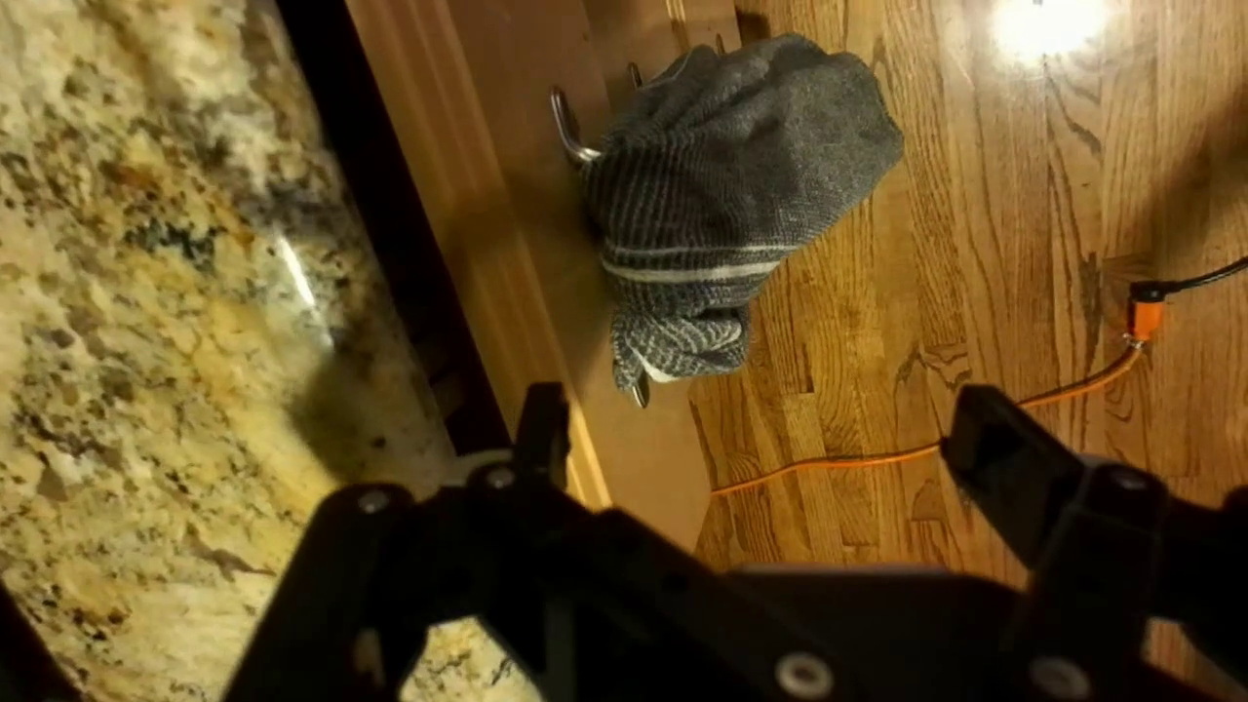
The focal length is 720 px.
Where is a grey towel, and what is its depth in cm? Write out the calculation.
Pixel: (752, 144)
Opposite edges: (612, 126), (784, 257)
Size in the image = sqrt((784 - 612)^2 + (257 - 126)^2) = 216 px
True size: about 9.3 cm
Depth = focal length * true size / size in the image = 720 * 9.3 / 216 = 31.0 cm
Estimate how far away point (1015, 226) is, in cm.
96.1
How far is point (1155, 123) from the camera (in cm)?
86.9
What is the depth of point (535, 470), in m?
0.12
